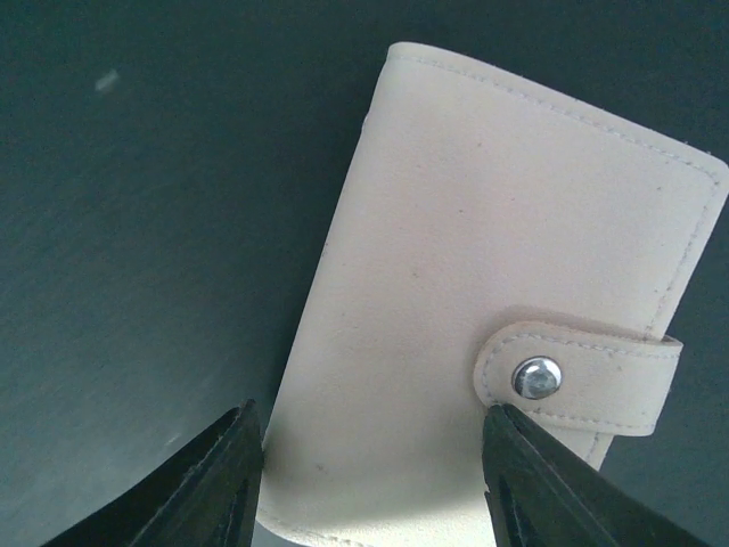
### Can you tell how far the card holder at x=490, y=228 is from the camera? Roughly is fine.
9 centimeters

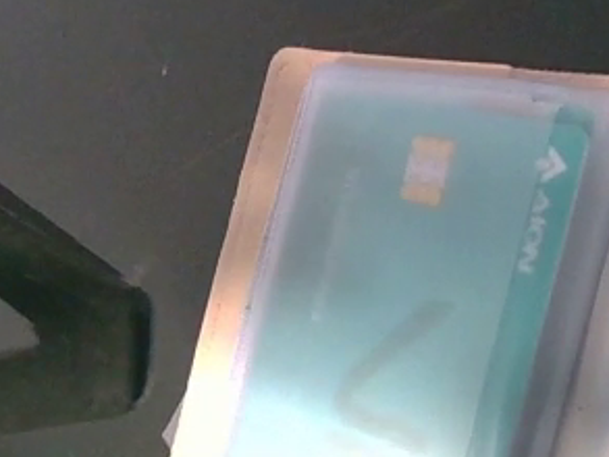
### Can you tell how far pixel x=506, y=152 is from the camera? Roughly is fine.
12 centimeters

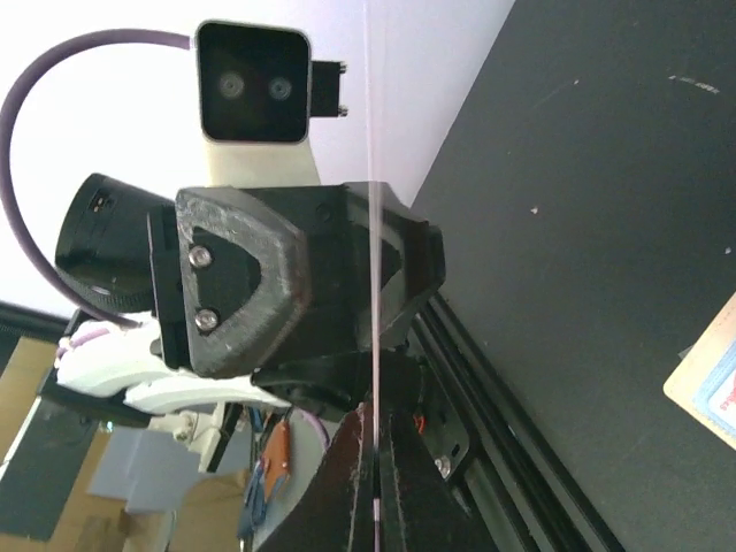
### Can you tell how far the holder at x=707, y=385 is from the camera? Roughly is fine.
20 centimeters

